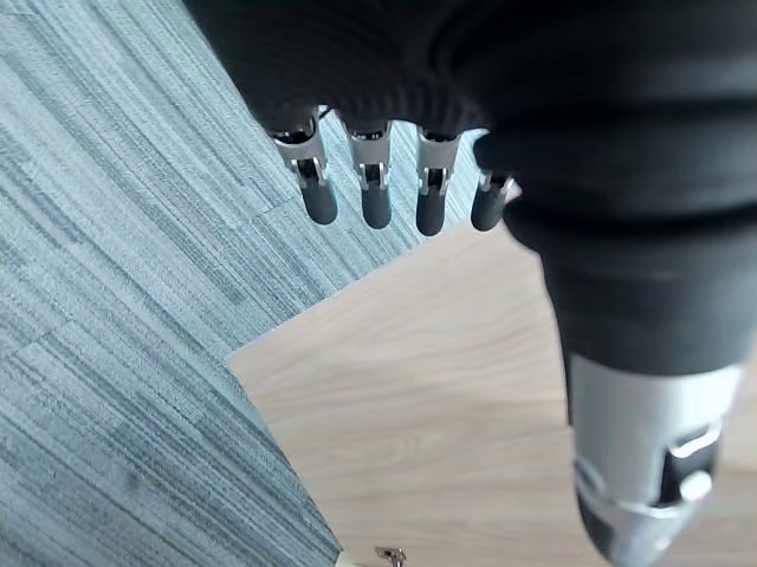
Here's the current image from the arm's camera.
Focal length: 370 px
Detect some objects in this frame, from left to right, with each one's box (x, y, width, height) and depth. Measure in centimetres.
- small metal part: [271, 117, 66, 107], 11.8 cm
- small metal part: [345, 123, 47, 106], 14.3 cm

